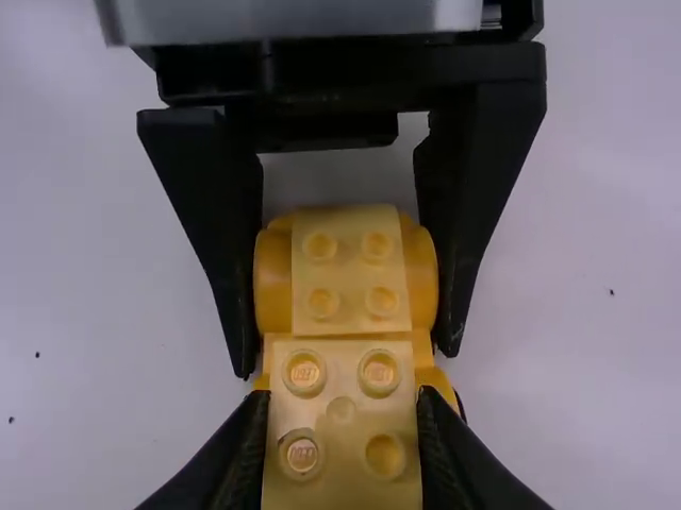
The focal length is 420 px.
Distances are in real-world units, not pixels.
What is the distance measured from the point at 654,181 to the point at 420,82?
5.76 inches

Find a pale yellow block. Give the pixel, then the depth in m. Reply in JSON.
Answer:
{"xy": [342, 436], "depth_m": 0.086}

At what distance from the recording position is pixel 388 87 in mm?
99

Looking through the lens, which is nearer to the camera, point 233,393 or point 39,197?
point 233,393

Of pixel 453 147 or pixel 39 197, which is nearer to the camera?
pixel 453 147

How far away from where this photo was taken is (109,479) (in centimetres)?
12.6

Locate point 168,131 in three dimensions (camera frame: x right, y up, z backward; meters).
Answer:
(-0.039, 0.029, -0.093)

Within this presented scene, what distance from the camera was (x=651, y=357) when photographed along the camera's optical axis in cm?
14.8

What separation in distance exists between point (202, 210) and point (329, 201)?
0.07 m

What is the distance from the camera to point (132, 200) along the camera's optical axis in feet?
0.55

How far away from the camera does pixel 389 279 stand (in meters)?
0.11

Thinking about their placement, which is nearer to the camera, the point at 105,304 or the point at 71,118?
the point at 105,304

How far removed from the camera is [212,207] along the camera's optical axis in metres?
0.10

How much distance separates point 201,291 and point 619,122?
0.665 feet

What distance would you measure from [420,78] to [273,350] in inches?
2.82

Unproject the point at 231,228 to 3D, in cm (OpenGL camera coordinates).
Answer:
(-2.8, 0.8, -10.7)

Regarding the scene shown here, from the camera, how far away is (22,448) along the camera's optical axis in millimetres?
128

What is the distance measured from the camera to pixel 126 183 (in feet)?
0.56
